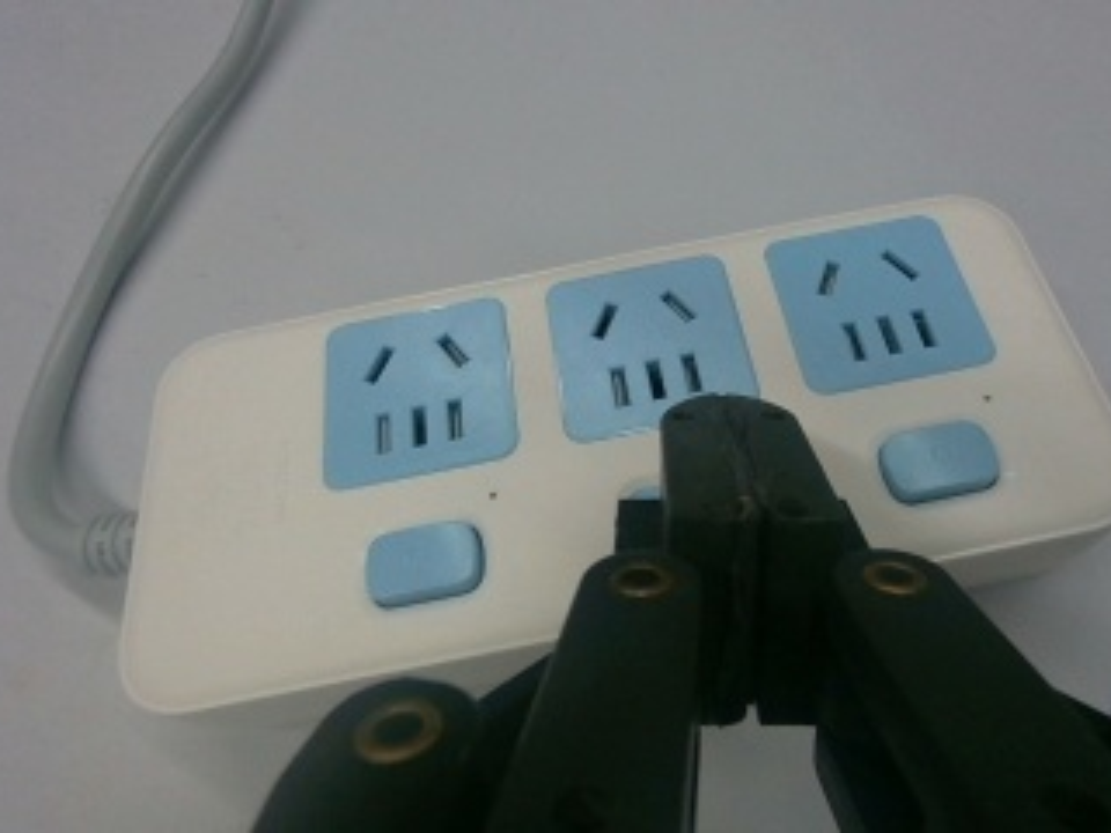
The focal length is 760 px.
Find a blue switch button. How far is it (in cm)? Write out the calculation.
Pixel: (939, 459)
Endpoints: (882, 473), (994, 450)
Apparent size = √((994 − 882)² + (473 − 450)²) = 114 px
Actual size ≈ 1.8 cm
Distance from the camera = focal length × actual size / apparent size = 760 × 1.8 / 114 = 12.0 cm
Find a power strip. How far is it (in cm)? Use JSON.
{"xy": [404, 442], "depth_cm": 13.0}
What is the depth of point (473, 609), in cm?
11.6
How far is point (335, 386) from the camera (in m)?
0.136
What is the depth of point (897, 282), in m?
0.137
